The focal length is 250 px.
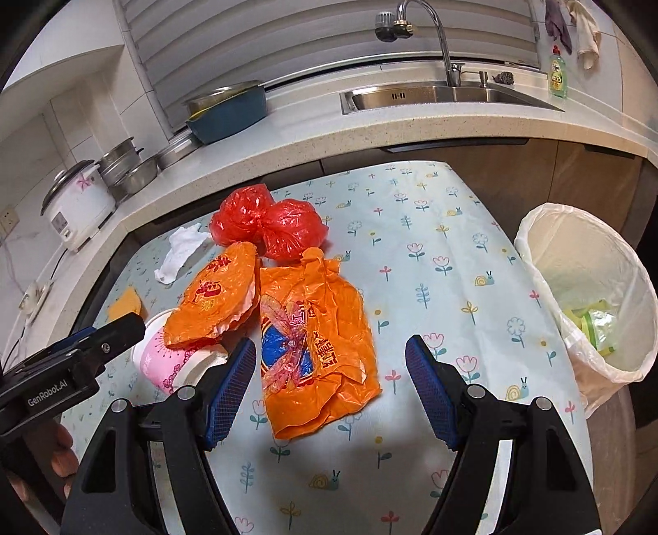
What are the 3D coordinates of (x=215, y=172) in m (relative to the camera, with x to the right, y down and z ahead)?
(-0.207, -0.187, 0.397)

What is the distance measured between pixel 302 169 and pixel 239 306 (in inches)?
11.67

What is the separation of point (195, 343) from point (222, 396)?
0.14 metres

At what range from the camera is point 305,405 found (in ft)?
0.48

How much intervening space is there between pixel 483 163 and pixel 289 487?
535 mm

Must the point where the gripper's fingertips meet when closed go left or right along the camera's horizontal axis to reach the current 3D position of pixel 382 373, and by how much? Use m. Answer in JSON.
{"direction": "right", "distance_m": 0.035}

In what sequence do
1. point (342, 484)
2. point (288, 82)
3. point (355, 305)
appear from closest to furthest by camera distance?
point (342, 484)
point (355, 305)
point (288, 82)

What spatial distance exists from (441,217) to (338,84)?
2.520ft

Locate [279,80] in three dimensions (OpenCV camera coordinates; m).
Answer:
(-0.193, -0.732, 0.730)

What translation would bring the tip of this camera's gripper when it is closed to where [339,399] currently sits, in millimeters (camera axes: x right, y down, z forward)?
(4, 37, 11)

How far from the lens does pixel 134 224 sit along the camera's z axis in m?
0.47

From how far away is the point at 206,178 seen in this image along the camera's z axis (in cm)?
40.4

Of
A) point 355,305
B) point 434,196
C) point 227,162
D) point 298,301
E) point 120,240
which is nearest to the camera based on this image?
point 355,305

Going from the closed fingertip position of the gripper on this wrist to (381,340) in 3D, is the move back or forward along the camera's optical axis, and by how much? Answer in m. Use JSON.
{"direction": "forward", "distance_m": 0.052}

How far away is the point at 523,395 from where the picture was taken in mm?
118

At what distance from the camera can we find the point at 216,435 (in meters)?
0.06

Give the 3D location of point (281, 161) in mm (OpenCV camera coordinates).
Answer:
(-82, -191, 390)

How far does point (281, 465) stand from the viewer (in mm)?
134

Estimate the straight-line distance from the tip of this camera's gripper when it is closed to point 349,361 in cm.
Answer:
2.4

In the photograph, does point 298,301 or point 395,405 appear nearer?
point 395,405

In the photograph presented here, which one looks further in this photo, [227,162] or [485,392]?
[227,162]

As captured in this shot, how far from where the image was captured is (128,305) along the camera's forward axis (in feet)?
0.99

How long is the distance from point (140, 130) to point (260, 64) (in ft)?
2.00

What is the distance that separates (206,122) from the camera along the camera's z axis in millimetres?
578

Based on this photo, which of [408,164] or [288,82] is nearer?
[408,164]

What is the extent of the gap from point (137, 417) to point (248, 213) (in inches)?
8.99

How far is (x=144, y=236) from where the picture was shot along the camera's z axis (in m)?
0.50
